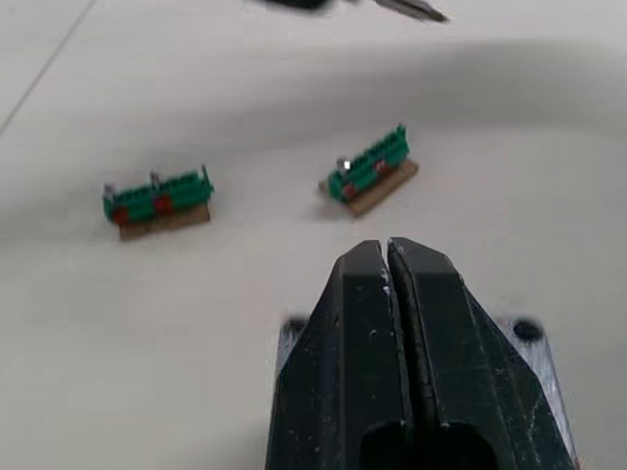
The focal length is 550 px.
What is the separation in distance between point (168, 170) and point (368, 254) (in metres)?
0.21

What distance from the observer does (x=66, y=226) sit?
10.23 inches

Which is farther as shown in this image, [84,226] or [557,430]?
[84,226]

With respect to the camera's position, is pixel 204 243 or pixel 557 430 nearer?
pixel 557 430

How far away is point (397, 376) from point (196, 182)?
0.20 metres

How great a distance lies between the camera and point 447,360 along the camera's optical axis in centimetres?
6.3

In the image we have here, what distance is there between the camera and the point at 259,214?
0.840 ft

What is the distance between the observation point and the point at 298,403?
2.45 inches

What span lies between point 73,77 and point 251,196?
0.548ft

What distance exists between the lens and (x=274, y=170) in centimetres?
27.5

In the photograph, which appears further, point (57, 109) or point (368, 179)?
point (57, 109)

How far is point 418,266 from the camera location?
7.8 cm

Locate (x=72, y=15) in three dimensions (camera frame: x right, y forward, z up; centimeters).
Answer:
(-17.9, 40.1, 16.3)

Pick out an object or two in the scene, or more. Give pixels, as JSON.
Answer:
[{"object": "lid", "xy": [542, 371]}]

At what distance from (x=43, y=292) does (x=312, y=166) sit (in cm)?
13.5

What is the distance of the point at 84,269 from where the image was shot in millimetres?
242

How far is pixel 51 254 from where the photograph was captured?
249 mm

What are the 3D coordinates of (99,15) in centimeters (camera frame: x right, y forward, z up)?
(-15.7, 39.7, 16.1)
